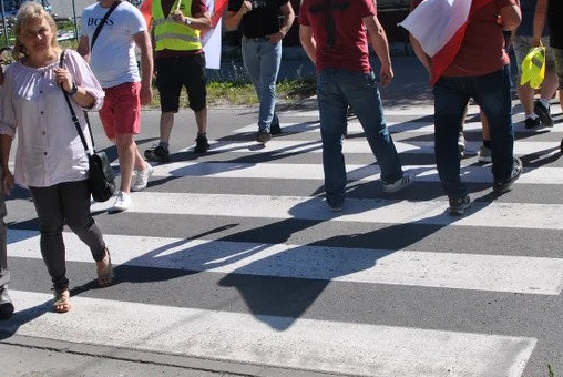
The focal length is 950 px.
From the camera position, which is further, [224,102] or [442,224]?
[224,102]

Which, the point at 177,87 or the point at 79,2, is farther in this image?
the point at 79,2

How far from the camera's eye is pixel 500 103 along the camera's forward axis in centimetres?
710

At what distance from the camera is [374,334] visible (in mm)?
5288

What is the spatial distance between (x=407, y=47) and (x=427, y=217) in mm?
12066

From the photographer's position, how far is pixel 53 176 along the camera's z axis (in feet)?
19.3

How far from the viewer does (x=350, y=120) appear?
11931mm

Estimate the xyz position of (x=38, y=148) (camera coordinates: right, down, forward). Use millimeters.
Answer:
(-1499, -249, 5875)

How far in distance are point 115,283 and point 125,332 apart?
93 centimetres

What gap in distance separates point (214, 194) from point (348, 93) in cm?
192

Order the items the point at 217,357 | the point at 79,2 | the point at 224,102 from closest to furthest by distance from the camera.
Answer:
the point at 217,357 < the point at 224,102 < the point at 79,2

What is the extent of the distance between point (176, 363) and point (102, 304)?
47.6 inches

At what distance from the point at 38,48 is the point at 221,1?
4.51 meters

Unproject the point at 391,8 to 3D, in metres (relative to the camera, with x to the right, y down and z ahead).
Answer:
(2.22, -3.63, 19.24)

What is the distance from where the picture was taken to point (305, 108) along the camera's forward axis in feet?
43.2

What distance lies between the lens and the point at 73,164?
5913 mm

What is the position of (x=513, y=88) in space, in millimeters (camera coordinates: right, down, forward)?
(2957, -1277, 12153)

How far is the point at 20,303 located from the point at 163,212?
2027 mm

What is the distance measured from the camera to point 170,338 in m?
5.56

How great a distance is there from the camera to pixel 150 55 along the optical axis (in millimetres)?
8185

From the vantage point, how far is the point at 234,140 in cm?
1116

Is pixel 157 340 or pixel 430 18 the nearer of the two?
pixel 157 340

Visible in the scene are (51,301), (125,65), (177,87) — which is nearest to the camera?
(51,301)
